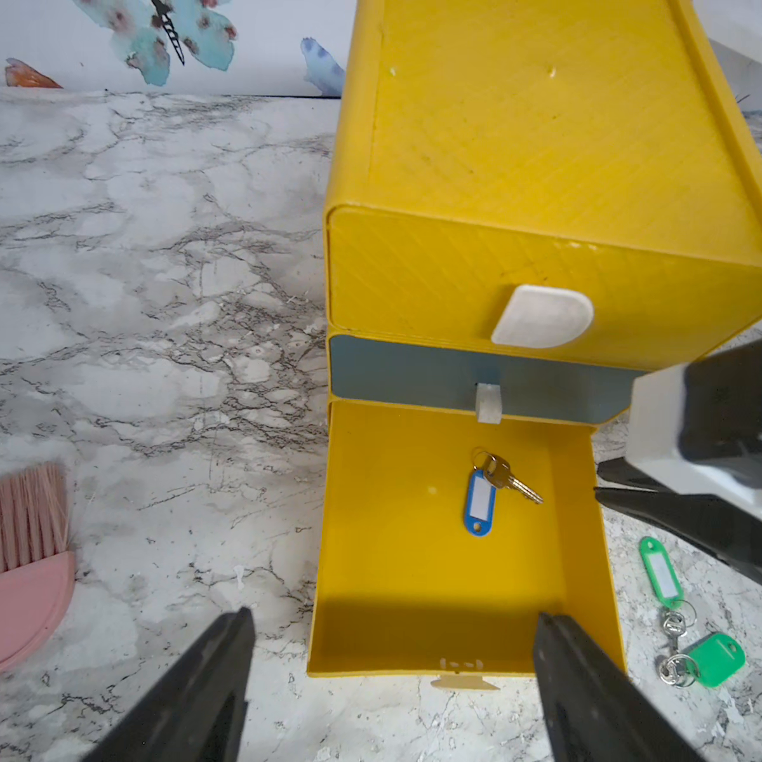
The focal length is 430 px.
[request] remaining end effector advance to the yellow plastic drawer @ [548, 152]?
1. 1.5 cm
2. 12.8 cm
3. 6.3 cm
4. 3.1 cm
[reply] 2
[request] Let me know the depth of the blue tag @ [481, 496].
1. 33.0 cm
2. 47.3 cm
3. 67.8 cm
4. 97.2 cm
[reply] 1
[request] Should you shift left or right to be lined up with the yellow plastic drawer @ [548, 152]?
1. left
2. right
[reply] 2
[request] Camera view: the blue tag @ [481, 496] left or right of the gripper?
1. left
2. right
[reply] 2
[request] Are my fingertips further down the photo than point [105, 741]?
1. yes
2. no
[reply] 2
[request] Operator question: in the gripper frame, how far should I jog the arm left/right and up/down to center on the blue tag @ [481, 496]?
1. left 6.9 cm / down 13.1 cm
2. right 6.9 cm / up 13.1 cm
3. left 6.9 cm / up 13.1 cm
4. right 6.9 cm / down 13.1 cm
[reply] 4
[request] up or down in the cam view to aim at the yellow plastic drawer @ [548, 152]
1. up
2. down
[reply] 1
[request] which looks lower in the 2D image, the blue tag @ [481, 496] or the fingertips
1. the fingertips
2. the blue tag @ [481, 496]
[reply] 1
